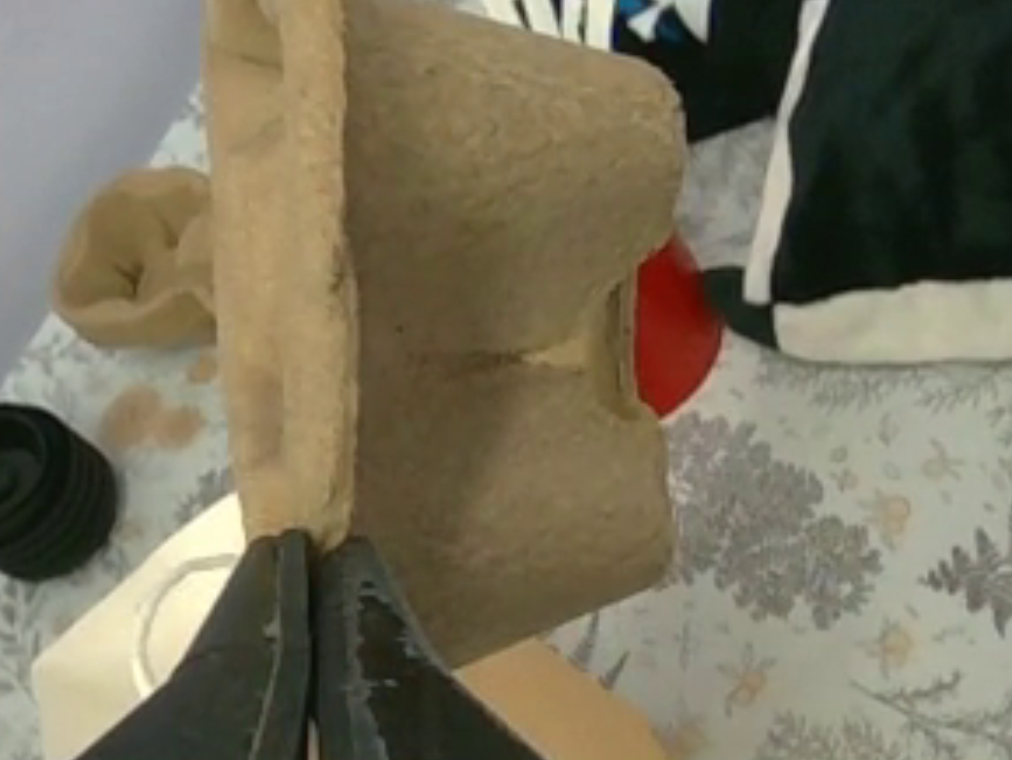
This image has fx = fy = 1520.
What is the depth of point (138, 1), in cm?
104.7
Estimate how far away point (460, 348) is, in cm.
16.1
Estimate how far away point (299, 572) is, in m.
0.13
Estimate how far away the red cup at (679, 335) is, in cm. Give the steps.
Real size ≈ 8.4 cm
Opposite edges: (679, 236), (679, 408)
Size in pixels = 408 - 236 = 172 px
Distance = focal length * real size / size in pixels = 1520 * 8.4 / 172 = 74.2 cm
